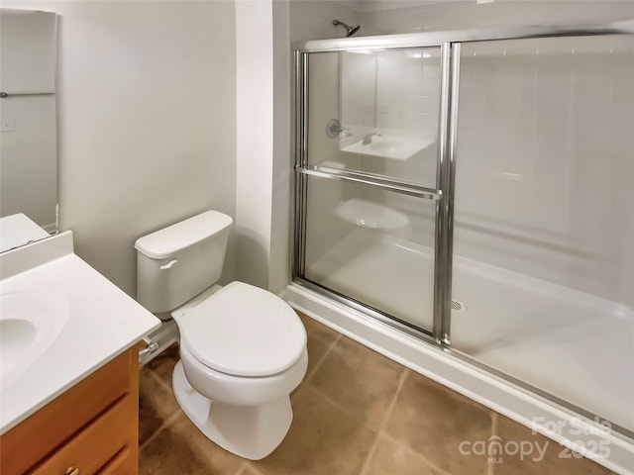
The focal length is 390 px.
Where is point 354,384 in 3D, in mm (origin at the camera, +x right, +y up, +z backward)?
(166, -657, -1721)

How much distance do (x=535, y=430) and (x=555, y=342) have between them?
517 mm

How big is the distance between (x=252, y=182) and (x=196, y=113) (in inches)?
16.5

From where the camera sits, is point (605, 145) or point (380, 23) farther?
point (380, 23)

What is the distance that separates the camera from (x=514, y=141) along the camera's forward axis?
212 cm

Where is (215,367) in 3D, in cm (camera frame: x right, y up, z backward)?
(-32, -41, -122)

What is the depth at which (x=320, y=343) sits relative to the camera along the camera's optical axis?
1948 mm

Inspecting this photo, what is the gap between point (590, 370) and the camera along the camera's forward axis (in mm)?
1688

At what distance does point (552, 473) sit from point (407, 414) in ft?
1.70

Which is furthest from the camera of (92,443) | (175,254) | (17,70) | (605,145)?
(605,145)

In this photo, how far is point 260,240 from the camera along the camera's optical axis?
2.01 m

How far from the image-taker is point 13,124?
1.18 metres

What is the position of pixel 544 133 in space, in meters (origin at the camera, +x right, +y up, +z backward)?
(1.19, 0.55, -2.02)

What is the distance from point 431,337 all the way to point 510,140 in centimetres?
120

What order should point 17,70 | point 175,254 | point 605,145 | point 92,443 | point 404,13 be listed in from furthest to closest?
point 404,13 → point 605,145 → point 175,254 → point 17,70 → point 92,443

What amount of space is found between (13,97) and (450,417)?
1.90m

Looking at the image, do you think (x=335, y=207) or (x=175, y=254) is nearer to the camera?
(x=175, y=254)

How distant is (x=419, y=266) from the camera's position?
6.89ft

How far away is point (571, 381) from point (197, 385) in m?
1.52

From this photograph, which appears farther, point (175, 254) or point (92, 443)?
point (175, 254)

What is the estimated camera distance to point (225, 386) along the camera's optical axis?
1.22m

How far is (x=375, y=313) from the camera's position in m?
1.95

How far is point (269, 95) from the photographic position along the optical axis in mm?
1777
